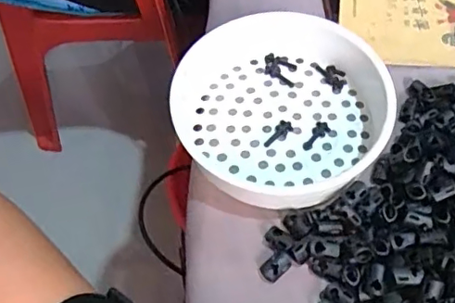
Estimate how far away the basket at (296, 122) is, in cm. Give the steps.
Edges: (170, 110), (396, 110)
True span: about 17.7 cm
Apparent span = 396 - 170 = 226 px
Focal length: about 540 px
Distance from the camera = focal length * true span / apparent span = 540 * 17.7 / 226 = 42.3 cm
